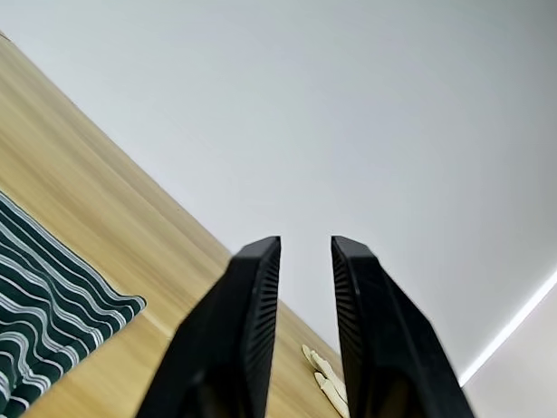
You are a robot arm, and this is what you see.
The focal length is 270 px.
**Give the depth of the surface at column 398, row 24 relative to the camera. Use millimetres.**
Roughly 642 millimetres.

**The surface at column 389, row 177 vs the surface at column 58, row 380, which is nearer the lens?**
The surface at column 58, row 380.

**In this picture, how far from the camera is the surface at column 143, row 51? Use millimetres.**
Roughly 607 millimetres.

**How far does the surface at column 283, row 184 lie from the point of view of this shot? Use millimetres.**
Roughly 677 millimetres.

